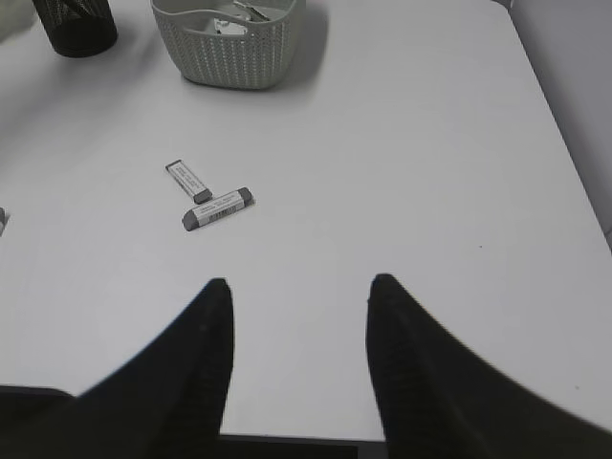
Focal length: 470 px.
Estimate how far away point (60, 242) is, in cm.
39.9
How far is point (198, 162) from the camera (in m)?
0.460
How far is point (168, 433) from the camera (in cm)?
6.6
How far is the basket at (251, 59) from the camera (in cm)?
49.5
